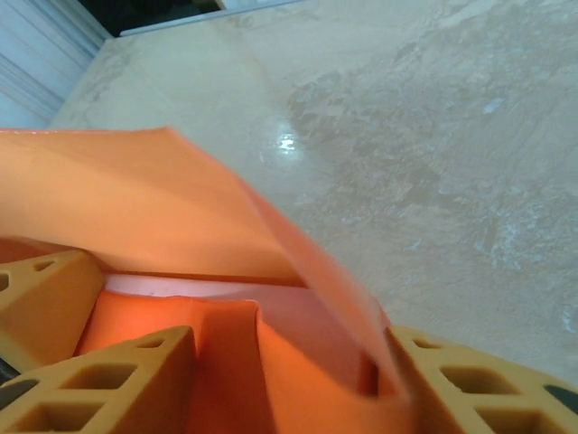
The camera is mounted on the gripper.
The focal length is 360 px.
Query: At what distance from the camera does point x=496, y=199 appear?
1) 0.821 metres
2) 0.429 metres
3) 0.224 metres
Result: 3
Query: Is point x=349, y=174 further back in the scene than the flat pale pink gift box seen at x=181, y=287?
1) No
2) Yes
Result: 2
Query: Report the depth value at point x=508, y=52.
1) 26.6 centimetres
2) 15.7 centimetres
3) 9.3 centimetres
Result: 1
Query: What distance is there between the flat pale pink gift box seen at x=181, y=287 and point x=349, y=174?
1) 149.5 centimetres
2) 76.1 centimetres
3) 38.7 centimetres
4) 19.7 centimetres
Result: 4
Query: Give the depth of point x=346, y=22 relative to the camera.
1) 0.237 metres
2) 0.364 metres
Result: 2
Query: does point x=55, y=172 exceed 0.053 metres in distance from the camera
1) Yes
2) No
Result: 1
